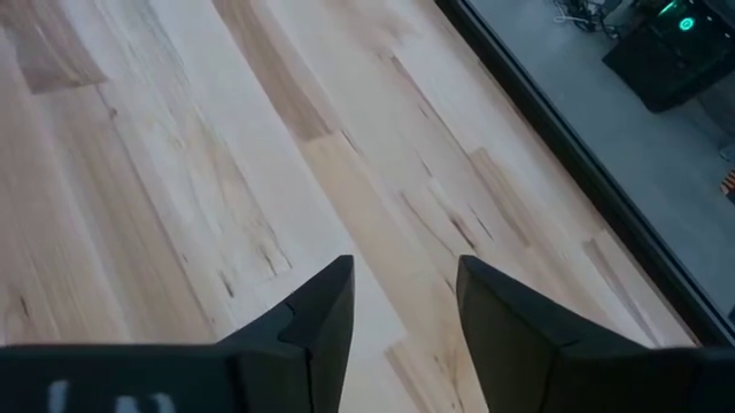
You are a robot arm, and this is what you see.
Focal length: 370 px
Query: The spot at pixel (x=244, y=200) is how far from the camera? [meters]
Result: It's 0.233 m away.
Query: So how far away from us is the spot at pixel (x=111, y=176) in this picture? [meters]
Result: I'd say 0.212 m.
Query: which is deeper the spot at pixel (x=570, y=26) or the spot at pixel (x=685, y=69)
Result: The spot at pixel (x=570, y=26) is further away.
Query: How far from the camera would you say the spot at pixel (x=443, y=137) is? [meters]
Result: Around 0.317 m.
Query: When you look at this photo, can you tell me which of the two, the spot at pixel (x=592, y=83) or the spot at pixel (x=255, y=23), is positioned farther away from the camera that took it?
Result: The spot at pixel (x=592, y=83) is more distant.
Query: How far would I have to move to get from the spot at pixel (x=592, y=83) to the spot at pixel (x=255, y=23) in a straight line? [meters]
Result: About 2.426 m, straight-line.
